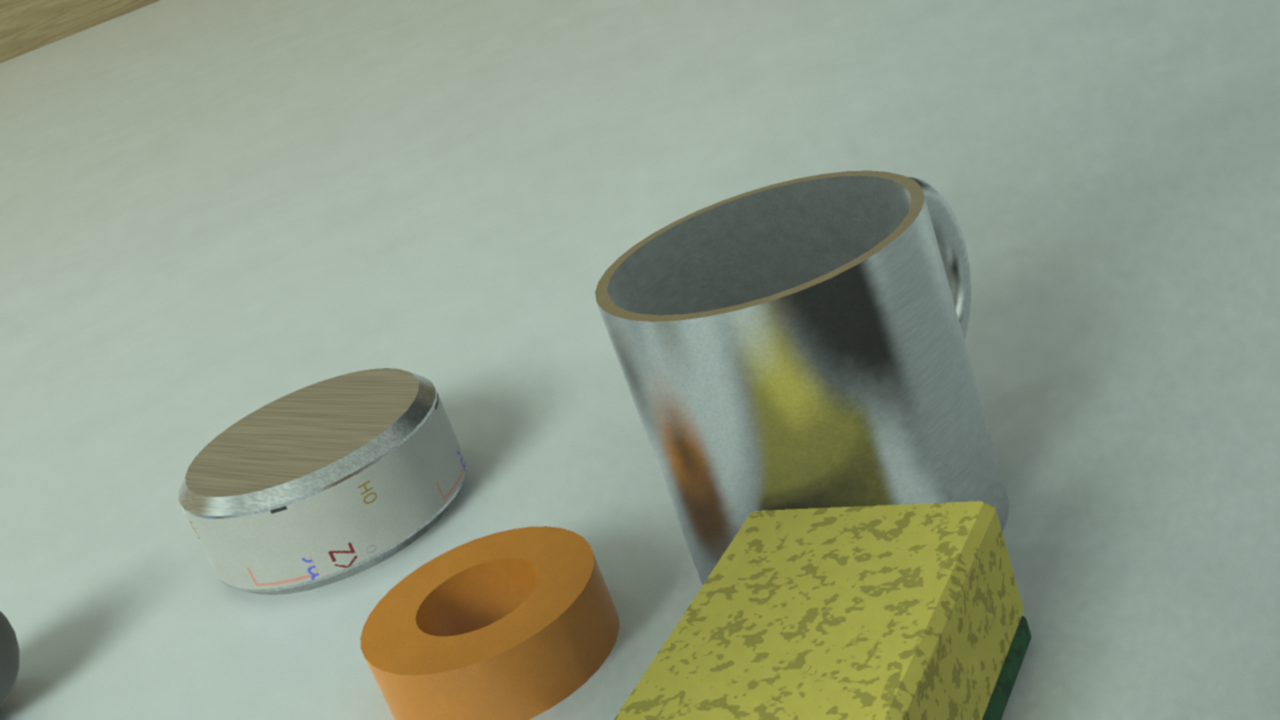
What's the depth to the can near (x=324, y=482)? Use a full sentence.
The z-distance from the camera to the can near (x=324, y=482) is 43.6 cm.

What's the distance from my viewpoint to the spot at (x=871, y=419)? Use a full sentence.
Looking through the camera, the spot at (x=871, y=419) is about 32.6 cm away.

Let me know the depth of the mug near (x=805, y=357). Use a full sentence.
The mug near (x=805, y=357) sits 31.9 cm from the camera.

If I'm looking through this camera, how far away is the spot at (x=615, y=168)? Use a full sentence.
The spot at (x=615, y=168) is at a depth of 76.9 cm.

